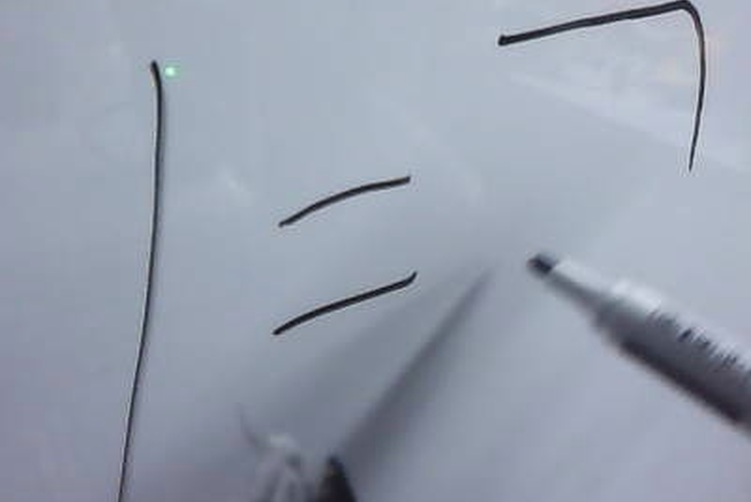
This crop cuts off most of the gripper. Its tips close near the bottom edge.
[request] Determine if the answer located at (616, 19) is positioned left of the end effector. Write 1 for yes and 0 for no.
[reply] 0
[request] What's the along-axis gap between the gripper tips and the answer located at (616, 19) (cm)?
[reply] 13.8
